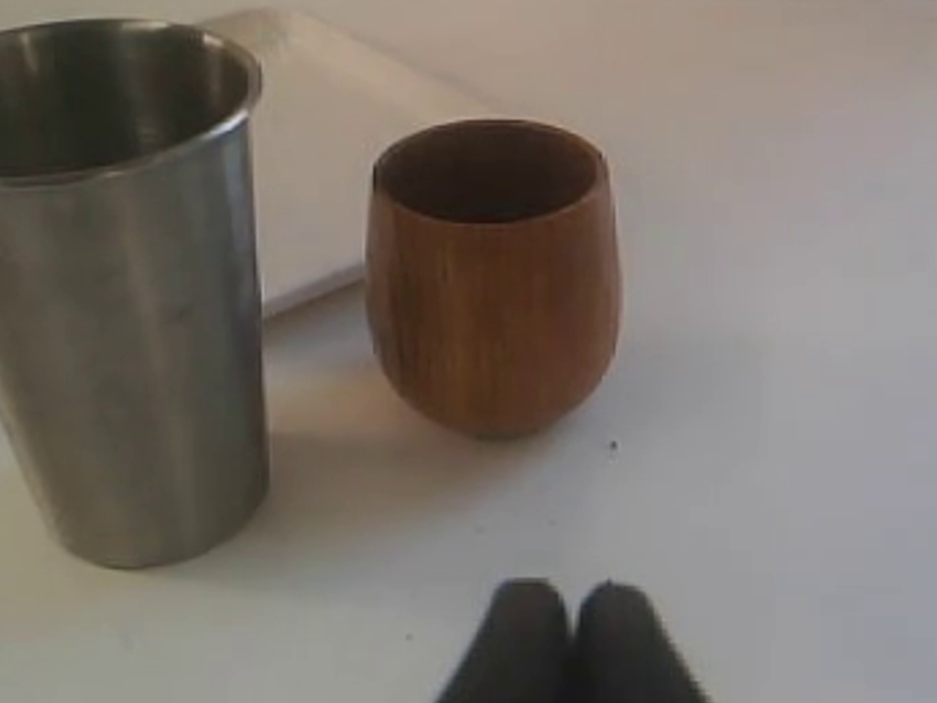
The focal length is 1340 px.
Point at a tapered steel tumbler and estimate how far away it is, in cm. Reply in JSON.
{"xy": [96, 282], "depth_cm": 29.1}
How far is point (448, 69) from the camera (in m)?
0.625
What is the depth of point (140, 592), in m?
0.347
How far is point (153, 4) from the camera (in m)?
0.693
